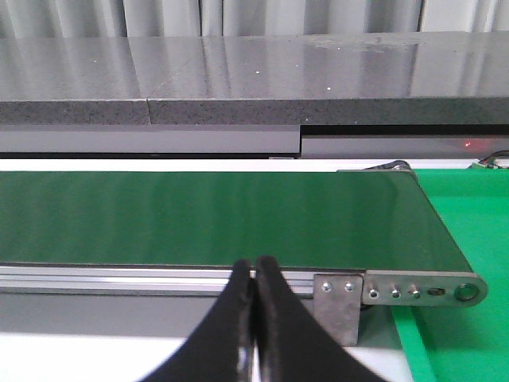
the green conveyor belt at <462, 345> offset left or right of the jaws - right 15.5 cm
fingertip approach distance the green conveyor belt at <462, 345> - 13.9 cm
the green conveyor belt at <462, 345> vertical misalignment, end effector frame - down 15.0 cm
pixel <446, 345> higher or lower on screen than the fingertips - lower
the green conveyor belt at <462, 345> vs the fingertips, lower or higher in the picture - lower
